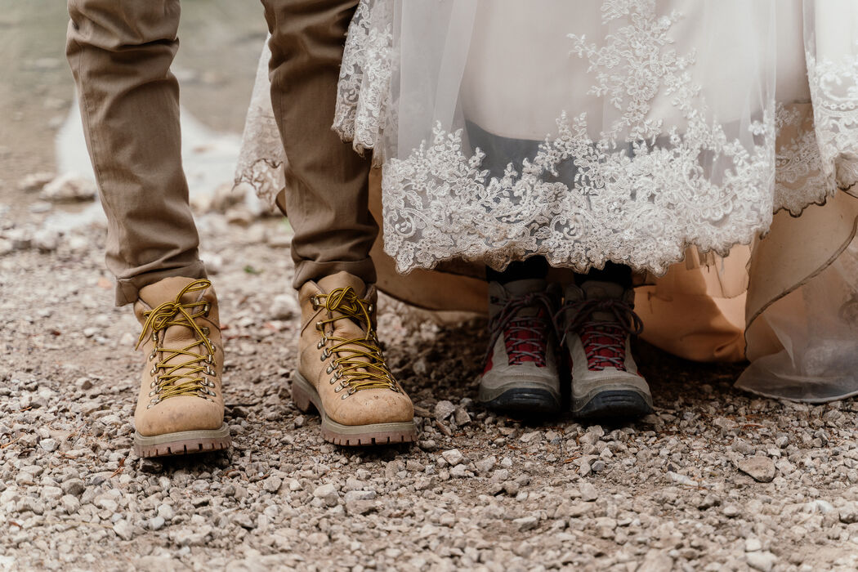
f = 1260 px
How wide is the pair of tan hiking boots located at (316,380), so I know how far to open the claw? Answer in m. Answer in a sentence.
Side to side, the width of the pair of tan hiking boots located at (316,380) is about 0.27 m.

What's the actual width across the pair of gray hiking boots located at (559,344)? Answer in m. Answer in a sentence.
From the image, the width of the pair of gray hiking boots located at (559,344) is estimated at 0.19 m.

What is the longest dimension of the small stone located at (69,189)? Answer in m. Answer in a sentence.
The true length of the small stone located at (69,189), not its pixel size, is 0.11 m.

